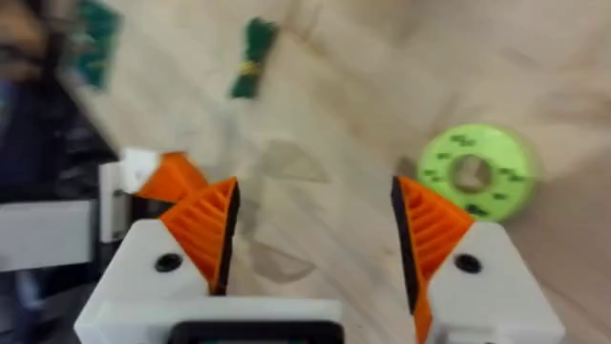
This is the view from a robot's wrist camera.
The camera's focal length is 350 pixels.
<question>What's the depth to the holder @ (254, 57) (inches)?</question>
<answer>Looks like 17 in.</answer>
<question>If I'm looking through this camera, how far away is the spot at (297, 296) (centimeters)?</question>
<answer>It's about 45 cm away.</answer>
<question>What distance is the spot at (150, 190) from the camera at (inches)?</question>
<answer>Approximately 12 in.</answer>
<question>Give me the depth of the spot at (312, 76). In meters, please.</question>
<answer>0.41 m or so.</answer>
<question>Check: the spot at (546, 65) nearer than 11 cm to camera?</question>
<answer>No.</answer>
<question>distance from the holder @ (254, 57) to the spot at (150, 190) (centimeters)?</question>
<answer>My estimate is 22 cm.</answer>
